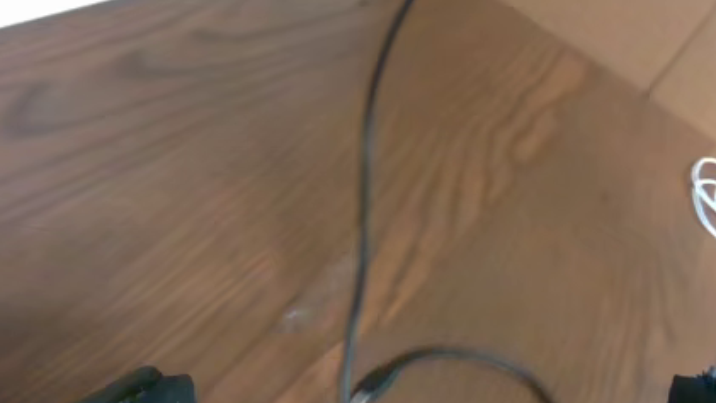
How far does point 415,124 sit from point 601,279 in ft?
0.677

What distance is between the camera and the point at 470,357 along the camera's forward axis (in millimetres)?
348

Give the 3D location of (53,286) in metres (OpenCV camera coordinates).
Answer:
(-0.160, 0.045, 0.317)

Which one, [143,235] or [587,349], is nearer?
[143,235]

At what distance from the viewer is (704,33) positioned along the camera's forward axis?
0.581 meters

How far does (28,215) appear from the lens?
341 millimetres

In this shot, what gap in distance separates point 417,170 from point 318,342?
178 millimetres

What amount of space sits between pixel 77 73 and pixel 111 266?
170 millimetres

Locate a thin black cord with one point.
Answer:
[361,187]

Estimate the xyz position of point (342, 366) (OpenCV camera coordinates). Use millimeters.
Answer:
(-8, 96, 324)

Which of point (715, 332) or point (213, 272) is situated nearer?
point (213, 272)

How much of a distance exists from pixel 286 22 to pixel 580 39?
37.9cm

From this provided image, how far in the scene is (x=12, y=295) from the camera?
30.9 cm

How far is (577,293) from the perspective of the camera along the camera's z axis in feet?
1.337

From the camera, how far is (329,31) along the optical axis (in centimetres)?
55.4

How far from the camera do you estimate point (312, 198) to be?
40.4 centimetres

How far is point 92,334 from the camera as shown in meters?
0.305

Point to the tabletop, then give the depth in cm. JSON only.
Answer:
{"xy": [111, 153], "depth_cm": 38.6}
